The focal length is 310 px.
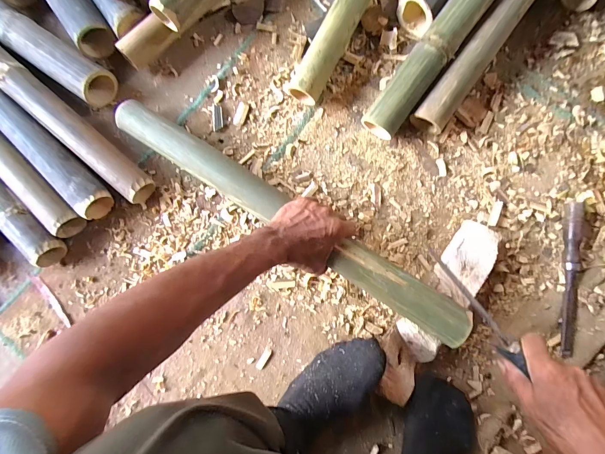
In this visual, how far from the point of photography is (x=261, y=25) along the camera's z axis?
2.016 ft

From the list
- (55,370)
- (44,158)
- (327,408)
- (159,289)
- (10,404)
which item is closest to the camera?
(10,404)

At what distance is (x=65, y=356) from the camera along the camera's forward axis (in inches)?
8.39

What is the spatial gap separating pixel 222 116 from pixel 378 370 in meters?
0.510

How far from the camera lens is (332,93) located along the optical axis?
58.4 cm

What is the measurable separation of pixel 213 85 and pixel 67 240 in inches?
15.47

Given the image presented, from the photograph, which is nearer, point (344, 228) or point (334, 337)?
point (344, 228)

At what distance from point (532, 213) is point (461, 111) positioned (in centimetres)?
20.9

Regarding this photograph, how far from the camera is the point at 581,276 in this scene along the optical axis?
1.636 ft

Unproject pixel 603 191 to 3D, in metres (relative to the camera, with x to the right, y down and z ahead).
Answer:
(0.493, -0.058, 0.515)

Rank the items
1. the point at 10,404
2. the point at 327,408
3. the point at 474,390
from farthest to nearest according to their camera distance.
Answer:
the point at 474,390
the point at 327,408
the point at 10,404

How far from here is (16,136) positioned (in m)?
0.553

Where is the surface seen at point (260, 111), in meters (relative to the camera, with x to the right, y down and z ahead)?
(-0.079, -0.219, 0.597)

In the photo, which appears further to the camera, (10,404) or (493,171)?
(493,171)

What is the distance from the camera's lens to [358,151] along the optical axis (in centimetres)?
56.9

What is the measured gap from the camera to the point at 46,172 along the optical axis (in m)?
0.548

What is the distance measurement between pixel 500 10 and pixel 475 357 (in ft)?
1.827

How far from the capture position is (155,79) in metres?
0.622

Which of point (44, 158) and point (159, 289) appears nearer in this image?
point (159, 289)

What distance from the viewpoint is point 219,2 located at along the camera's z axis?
611mm

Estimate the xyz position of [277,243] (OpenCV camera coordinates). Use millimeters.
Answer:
(-32, 22, 407)

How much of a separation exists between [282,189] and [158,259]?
0.846ft

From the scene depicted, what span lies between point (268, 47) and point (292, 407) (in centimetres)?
62.9
